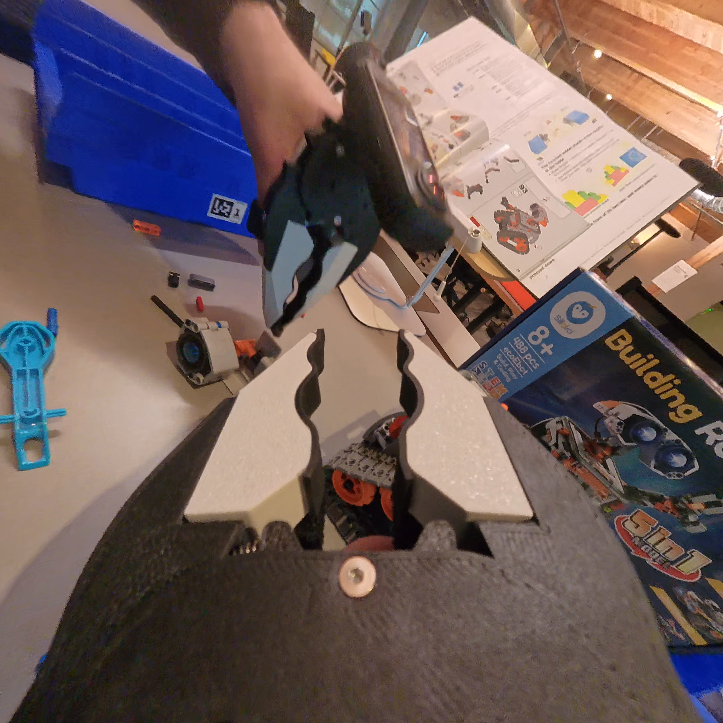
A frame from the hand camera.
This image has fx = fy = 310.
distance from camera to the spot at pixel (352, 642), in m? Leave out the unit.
0.04
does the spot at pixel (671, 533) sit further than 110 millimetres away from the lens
Yep
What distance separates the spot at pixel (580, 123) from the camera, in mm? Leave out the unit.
443
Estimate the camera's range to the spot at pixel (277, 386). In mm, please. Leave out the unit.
96
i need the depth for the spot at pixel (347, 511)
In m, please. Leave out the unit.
0.24
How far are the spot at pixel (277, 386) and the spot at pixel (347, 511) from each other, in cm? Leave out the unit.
18
